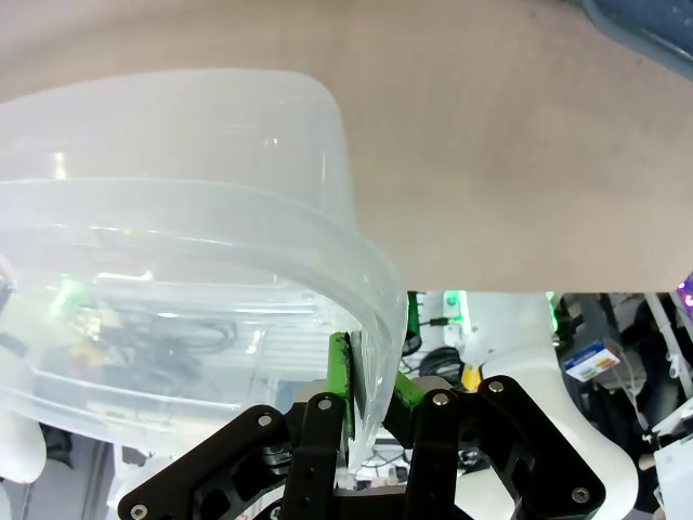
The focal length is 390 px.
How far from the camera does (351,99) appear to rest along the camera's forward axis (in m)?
0.251

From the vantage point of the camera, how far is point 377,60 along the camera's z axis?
0.229 metres

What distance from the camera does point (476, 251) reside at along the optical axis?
354 millimetres

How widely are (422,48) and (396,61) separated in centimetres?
1.9

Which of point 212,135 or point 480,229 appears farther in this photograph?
point 480,229

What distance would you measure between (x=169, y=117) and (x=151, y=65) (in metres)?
0.044

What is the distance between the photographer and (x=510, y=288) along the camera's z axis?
39.1 cm

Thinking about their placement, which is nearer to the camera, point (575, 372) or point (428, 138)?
point (428, 138)

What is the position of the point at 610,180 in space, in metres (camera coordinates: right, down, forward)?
(0.229, -0.076, 0.283)

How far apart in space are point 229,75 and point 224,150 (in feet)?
0.201

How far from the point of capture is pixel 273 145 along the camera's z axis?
0.913 feet

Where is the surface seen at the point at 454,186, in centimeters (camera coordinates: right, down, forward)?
(8.5, -6.5, 30.1)

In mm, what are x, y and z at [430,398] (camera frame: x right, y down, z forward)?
(23, 36, 104)

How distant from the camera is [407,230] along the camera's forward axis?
1.106 feet

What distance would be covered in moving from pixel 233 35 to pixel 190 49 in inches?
1.27

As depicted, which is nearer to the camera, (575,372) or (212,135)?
(212,135)

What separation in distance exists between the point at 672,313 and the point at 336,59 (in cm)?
217.6

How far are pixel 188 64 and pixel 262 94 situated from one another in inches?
2.26

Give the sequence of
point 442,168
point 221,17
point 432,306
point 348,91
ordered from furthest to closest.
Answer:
point 432,306, point 442,168, point 348,91, point 221,17

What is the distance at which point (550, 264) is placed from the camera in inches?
14.25

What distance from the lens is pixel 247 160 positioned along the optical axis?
0.288 metres

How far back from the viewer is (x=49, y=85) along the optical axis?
22.5cm

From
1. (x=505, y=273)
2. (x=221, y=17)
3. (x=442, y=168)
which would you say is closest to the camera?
(x=221, y=17)
